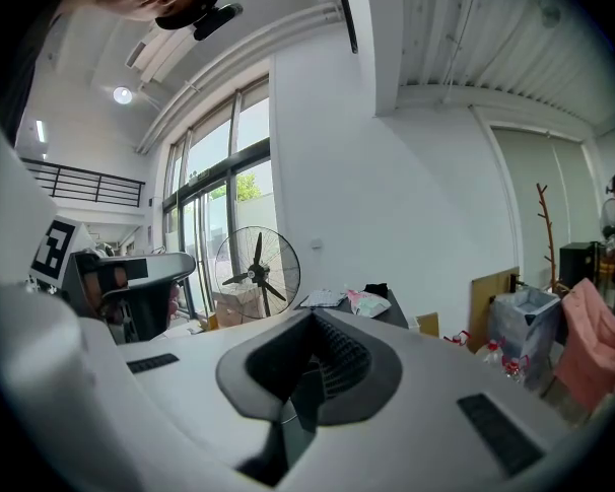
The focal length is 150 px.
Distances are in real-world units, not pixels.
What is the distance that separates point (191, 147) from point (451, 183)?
18.546ft

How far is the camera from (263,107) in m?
2.291

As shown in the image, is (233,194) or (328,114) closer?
(328,114)

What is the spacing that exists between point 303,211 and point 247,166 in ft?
5.391

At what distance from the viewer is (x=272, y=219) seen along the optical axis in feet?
7.332

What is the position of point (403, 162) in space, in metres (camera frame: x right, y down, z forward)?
(0.957, -0.826, 1.252)

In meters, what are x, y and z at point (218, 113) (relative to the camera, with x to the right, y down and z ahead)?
(-2.335, -3.403, 2.855)

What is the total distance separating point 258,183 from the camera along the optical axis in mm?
2340

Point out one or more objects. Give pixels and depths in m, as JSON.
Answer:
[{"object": "standing fan", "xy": [255, 272], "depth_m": 1.446}]

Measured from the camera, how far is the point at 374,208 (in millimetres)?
1393

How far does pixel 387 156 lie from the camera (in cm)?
130.2

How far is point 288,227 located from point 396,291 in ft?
4.370

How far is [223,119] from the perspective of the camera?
275.1 centimetres

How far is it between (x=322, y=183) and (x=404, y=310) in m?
1.590

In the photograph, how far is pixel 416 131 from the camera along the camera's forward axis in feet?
3.794

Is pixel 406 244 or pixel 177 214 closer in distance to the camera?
pixel 406 244

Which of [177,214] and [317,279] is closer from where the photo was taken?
[317,279]

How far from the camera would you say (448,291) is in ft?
3.830
